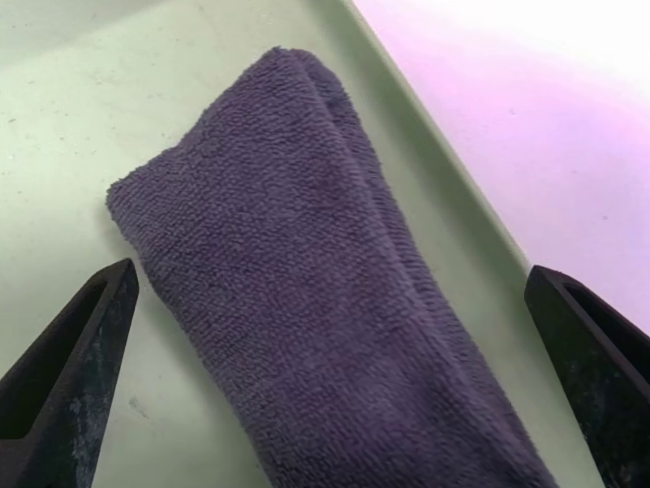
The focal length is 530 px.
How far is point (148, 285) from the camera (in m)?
0.146
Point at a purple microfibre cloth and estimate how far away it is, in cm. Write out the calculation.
Position in the image: (260, 220)
Edges: (231, 403), (439, 291)
Span in the image = √((439 − 231)² + (403 − 291)²) = 236 px
True span ≈ 5.1 cm
Depth = focal length × true span / span in the image = 530 × 5.1 / 236 = 11.5 cm
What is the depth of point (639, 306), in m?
0.151
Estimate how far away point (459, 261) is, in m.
0.150
